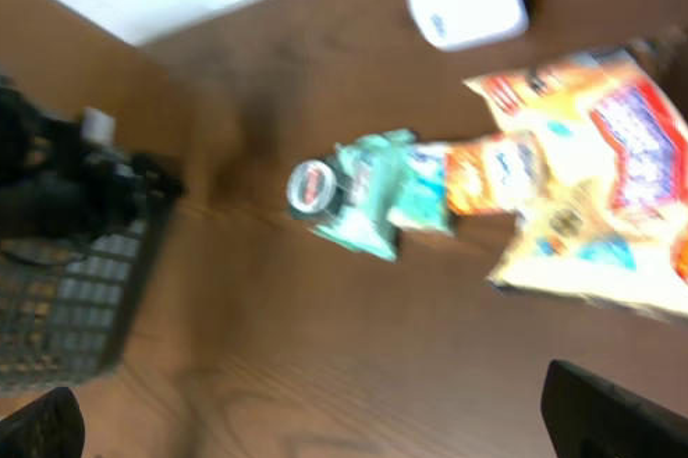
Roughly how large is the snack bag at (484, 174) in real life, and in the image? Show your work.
True size: about 7.0 cm
Edges: (447, 179), (541, 168)
Size in pixels = sqrt((541 - 447)^2 + (179 - 168)^2) = 95 px
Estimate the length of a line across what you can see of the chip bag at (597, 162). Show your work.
True size: about 15.7 cm
Edges: (585, 53), (614, 302)
Size in pixels = sqrt((614 - 585)^2 + (302 - 53)^2) = 251 px
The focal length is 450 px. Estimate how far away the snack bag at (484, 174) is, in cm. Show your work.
Distance from the camera = focal length * true size / size in pixels = 450 * 7.0 / 95 = 33.2 cm
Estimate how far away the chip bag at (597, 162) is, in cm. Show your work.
Distance from the camera = focal length * true size / size in pixels = 450 * 15.7 / 251 = 28.1 cm
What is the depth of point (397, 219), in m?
0.396
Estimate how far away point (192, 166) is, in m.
0.691
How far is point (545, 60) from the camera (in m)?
0.374
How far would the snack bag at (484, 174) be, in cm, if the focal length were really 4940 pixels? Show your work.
Distance from the camera = focal length * true size / size in pixels = 4940 * 7.0 / 95 = 364.0 cm
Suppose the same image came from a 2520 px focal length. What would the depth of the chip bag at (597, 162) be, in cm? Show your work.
Distance from the camera = focal length * true size / size in pixels = 2520 * 15.7 / 251 = 157.6 cm
